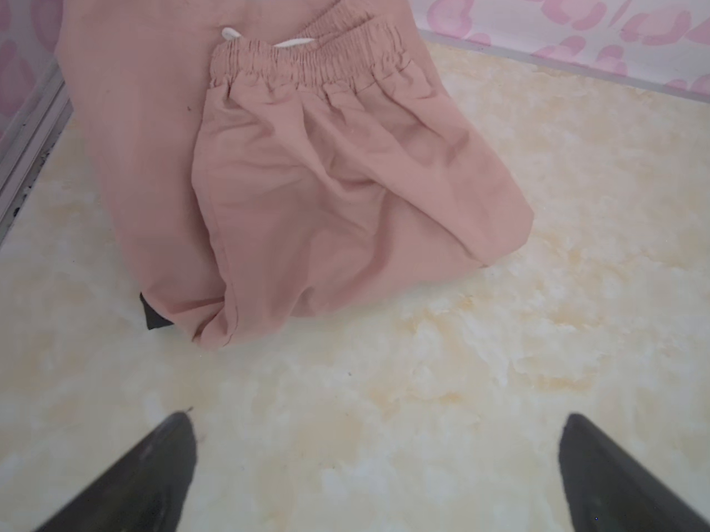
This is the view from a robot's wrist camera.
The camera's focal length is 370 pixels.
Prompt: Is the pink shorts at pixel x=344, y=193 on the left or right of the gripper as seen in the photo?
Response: Left

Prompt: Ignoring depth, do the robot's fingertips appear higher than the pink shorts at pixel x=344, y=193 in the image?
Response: No

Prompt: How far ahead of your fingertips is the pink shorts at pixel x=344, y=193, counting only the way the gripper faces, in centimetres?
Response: 18.0 centimetres

